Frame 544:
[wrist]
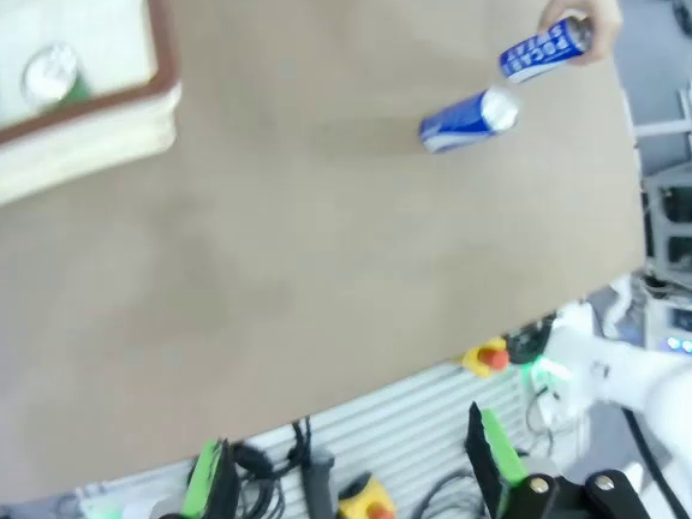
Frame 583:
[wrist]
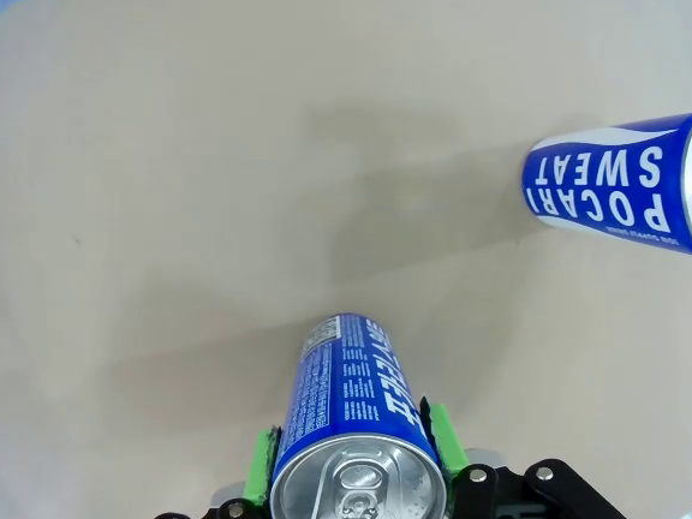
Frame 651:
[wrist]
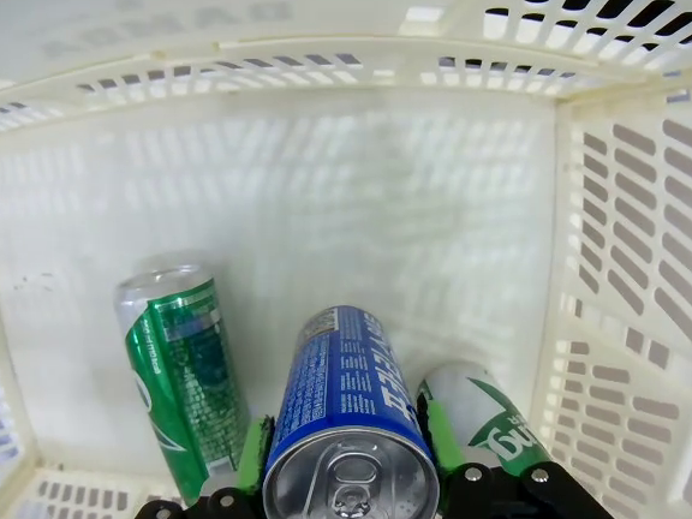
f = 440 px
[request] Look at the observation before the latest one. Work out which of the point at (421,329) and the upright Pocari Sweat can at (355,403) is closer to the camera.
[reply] Depth-wise, of the point at (421,329) and the upright Pocari Sweat can at (355,403), the nearer is the upright Pocari Sweat can at (355,403).
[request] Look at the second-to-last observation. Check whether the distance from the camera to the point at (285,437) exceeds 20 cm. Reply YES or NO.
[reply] NO
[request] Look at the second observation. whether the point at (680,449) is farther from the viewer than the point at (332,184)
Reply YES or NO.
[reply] YES
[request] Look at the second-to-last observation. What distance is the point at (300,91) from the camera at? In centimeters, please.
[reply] The camera depth at the point at (300,91) is 21.4 cm.
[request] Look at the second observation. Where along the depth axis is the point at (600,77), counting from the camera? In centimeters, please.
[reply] The depth of the point at (600,77) is 22.0 cm.
